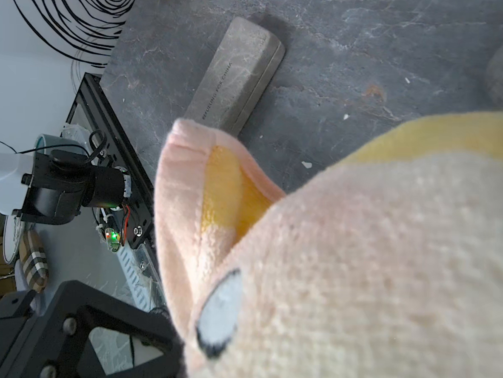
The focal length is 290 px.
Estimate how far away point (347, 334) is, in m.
0.047
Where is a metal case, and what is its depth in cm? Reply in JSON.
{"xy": [234, 75], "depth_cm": 31.4}
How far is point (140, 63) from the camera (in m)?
0.505
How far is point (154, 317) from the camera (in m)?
0.152
